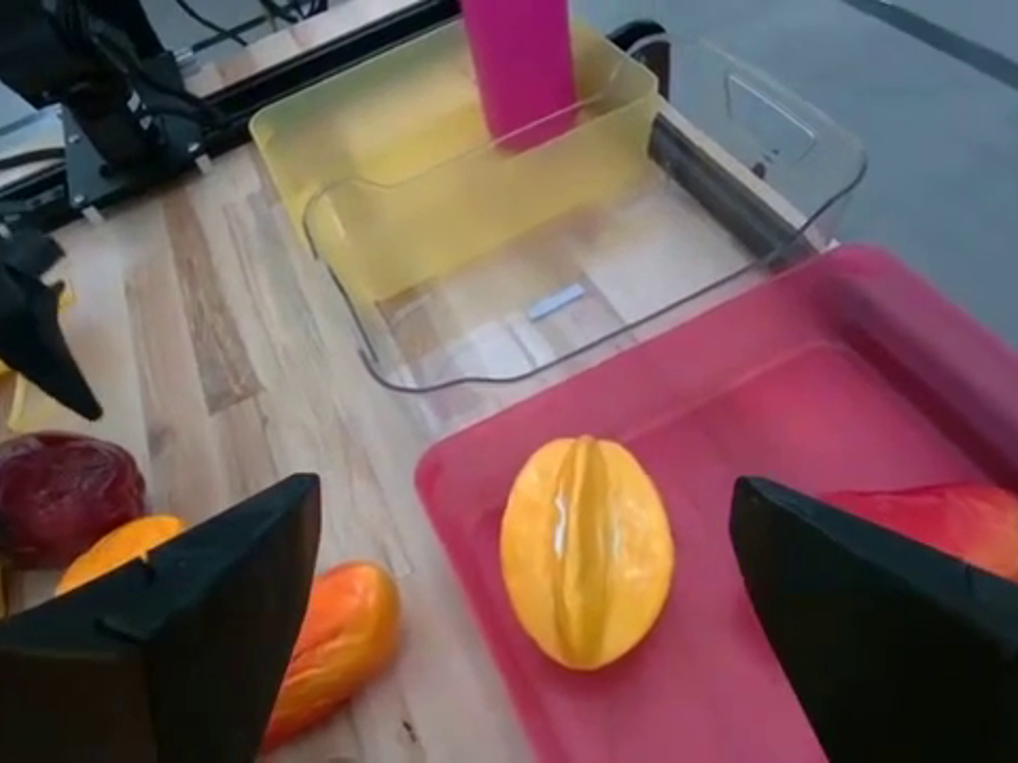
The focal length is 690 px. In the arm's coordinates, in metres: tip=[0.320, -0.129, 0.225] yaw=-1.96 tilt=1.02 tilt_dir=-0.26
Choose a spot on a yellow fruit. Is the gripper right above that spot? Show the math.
Yellow fruit: pixel (586, 543)
Spot straight below the gripper: (599, 755)
Gap right in the image ≈ 0.006 m
Gap up in the image ≈ 0.070 m
Image right, in the arm's axes = (cos(yaw), sin(yaw)) = (cos(-1.96), sin(-1.96)) = (-0.379, -0.925)
Image up, in the arm's axes = (-sin(yaw), cos(yaw)) = (0.925, -0.379)
Move = gap right × image right + gap up × image up = 0.006 × (-0.379, -0.925) + 0.070 × (0.925, -0.379) = (0.062, -0.032) m
Goal = tip + move = (0.320, -0.129) + (0.062, -0.032) = (0.382, -0.161) m
Distance to move = √(0.062² + (-0.032)²) = 0.070 m
Lined up (within 0.02 m)? 0.070 ≥ 0.02, so no
